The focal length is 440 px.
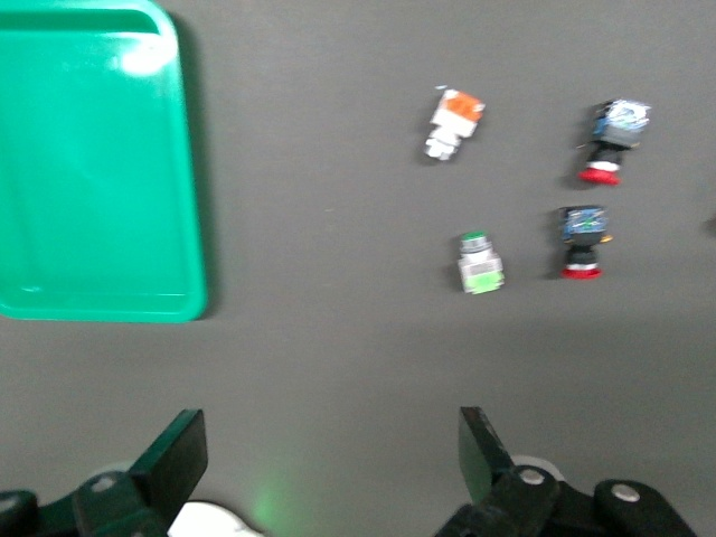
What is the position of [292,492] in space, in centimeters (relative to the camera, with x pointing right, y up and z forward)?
(-9.6, -30.5, 59.9)

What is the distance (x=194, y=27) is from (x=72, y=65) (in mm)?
137

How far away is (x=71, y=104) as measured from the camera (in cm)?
45.7

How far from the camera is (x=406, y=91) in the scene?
17.25 inches

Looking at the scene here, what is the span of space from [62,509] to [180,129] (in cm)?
39.8

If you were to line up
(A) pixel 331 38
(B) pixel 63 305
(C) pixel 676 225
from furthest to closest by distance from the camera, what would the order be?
(B) pixel 63 305 → (C) pixel 676 225 → (A) pixel 331 38

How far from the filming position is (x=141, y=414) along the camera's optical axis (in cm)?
57.3

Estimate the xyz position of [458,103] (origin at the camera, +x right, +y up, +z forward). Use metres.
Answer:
(0.093, 0.163, 0.414)

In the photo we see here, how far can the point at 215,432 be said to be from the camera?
575 millimetres

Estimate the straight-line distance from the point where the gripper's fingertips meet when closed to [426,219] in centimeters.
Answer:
34.4

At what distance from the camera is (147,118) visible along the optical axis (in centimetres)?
45.6

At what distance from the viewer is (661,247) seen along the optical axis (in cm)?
47.1

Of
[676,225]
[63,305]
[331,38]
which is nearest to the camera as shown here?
[331,38]

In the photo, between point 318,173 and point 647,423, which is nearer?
point 318,173

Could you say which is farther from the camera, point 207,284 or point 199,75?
point 207,284

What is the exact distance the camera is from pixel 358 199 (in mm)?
473

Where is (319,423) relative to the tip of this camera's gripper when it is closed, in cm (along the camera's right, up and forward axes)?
(-4.4, -13.3, 39.8)

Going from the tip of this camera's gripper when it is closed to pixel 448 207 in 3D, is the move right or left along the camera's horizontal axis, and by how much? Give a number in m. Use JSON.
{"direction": "right", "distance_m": 0.104}

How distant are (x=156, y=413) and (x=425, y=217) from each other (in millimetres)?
433

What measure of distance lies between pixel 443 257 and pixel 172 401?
393 mm

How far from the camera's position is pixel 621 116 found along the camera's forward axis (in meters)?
0.408

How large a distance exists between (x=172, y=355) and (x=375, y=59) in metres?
0.419

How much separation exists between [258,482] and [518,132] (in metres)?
0.552

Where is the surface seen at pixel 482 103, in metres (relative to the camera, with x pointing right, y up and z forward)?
(0.123, 0.172, 0.438)

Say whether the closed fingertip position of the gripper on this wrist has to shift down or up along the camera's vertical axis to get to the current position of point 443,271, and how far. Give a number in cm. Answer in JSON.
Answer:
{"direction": "up", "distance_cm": 6.4}

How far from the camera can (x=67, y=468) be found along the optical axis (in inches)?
23.92

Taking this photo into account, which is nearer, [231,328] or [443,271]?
[443,271]
